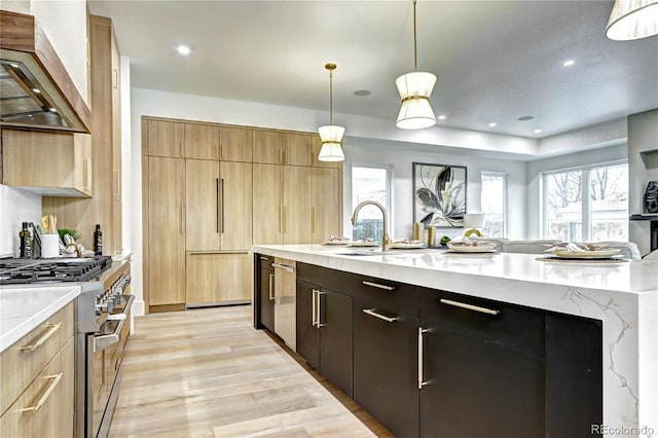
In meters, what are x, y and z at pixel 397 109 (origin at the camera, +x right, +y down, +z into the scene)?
(1.02, -1.63, 5.93)

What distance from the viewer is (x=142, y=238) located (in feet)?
15.7

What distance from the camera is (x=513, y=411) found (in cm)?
116

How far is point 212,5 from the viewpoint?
312 centimetres

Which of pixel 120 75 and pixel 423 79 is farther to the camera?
pixel 120 75

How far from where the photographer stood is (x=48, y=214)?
3.09m

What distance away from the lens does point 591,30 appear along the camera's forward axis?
351 cm

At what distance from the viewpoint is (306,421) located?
204 cm

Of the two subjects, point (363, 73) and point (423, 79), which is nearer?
point (423, 79)

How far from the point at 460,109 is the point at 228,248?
3.90m

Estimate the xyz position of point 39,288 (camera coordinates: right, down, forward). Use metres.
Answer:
(-1.02, 0.25, 1.41)

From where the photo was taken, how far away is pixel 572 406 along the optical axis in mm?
990

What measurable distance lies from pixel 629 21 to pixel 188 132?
4552 millimetres

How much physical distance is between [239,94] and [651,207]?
612 cm

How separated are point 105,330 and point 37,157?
1552mm

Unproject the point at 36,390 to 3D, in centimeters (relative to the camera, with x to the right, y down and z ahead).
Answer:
(-74, 43, 101)

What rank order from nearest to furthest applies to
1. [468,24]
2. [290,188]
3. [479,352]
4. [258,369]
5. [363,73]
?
[479,352] < [258,369] < [468,24] < [363,73] < [290,188]

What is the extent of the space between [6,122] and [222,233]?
314cm

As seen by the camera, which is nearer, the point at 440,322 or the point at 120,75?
the point at 440,322

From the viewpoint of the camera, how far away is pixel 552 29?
3506mm

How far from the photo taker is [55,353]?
46.3 inches

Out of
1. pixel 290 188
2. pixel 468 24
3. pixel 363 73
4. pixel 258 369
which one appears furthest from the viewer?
pixel 290 188

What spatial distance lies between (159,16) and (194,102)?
1.90 m
